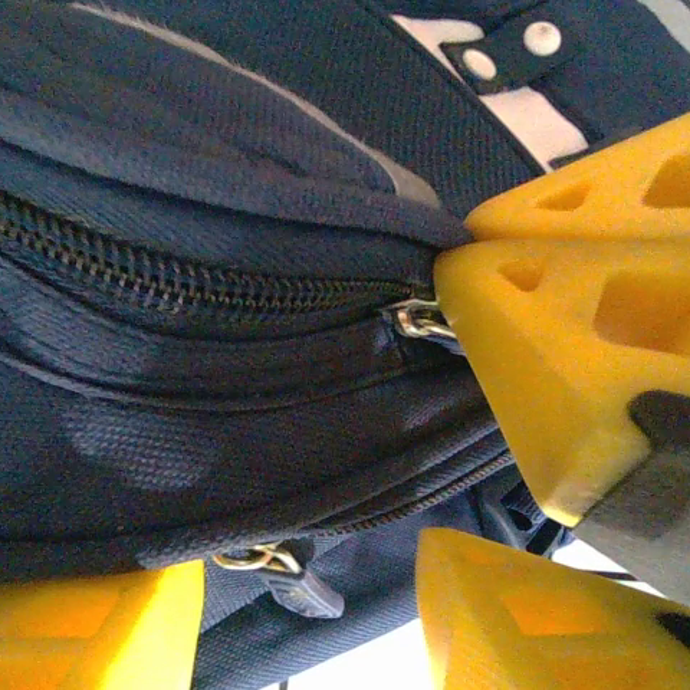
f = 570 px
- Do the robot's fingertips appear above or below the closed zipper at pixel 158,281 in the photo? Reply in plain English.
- The robot's fingertips appear below the closed zipper at pixel 158,281 in the photo.
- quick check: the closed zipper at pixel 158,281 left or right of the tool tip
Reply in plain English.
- Relative to the gripper, the closed zipper at pixel 158,281 is on the left.
